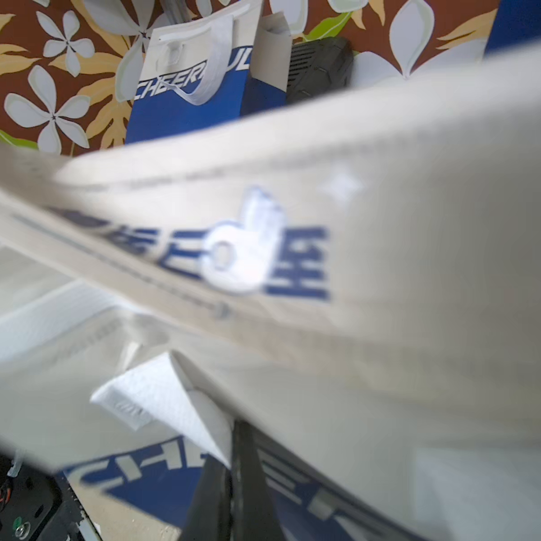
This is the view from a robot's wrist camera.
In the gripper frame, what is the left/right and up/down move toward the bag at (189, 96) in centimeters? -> 5.0 cm to the left, then 9.9 cm up
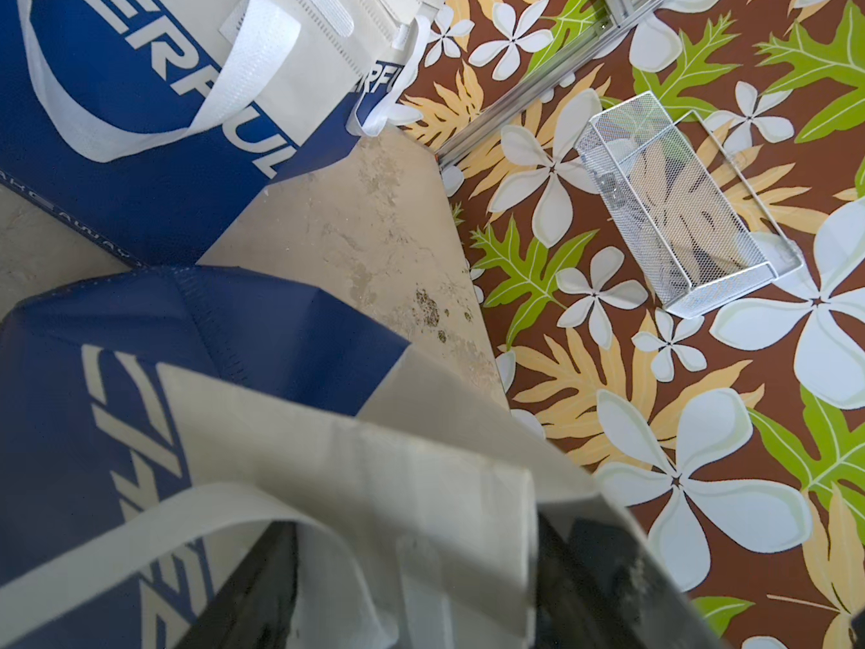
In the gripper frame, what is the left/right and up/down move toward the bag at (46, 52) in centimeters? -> 19.8 cm to the left, then 9.2 cm up
